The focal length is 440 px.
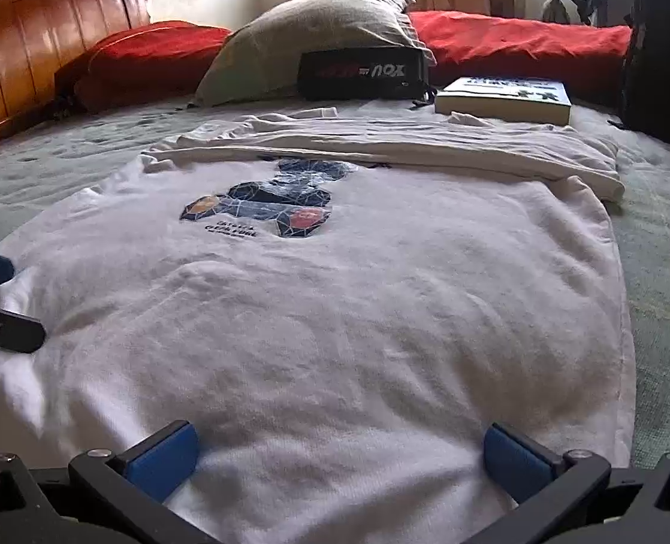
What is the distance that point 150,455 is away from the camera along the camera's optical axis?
0.097 m

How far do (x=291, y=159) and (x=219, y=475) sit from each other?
11.21 inches

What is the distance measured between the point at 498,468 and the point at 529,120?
51.6 centimetres

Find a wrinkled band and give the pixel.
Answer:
(388, 147)

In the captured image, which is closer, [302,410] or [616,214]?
[302,410]

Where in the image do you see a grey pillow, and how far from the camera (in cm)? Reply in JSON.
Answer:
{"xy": [316, 39], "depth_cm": 71.6}

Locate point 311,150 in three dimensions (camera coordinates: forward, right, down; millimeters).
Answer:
(367, -19, -103)

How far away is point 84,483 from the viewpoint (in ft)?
0.227

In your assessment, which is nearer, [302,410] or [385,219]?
[302,410]

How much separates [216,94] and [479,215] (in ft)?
2.202

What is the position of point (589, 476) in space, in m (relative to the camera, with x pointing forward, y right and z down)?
(0.073, 0.052, 0.040)

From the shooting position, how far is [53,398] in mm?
155

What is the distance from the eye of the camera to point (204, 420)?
0.145 metres

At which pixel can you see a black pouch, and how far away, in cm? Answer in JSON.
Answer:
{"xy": [364, 72], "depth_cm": 66.5}

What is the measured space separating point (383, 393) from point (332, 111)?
17.27 inches

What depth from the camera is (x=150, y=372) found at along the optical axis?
0.165 meters

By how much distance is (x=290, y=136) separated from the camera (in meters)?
0.387

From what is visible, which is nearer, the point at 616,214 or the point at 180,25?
the point at 616,214

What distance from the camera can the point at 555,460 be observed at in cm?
8.7

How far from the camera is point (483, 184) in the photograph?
0.291 m

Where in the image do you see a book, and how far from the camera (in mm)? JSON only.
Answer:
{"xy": [507, 99], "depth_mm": 525}
